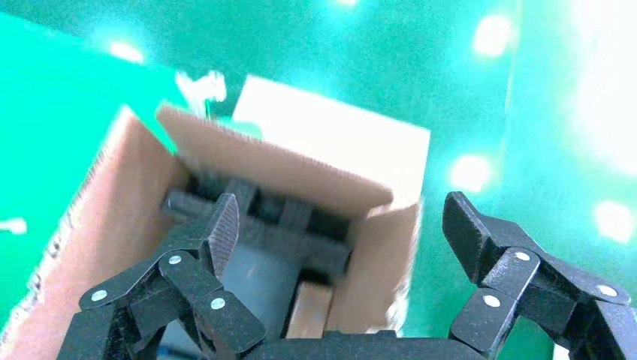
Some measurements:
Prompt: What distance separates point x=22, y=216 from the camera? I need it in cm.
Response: 41.8 cm

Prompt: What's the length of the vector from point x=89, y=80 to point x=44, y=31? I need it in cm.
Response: 9.4 cm

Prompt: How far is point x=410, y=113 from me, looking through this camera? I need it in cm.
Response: 51.5 cm

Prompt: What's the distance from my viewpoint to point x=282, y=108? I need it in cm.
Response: 48.4 cm

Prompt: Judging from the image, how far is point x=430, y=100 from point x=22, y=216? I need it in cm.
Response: 59.6 cm

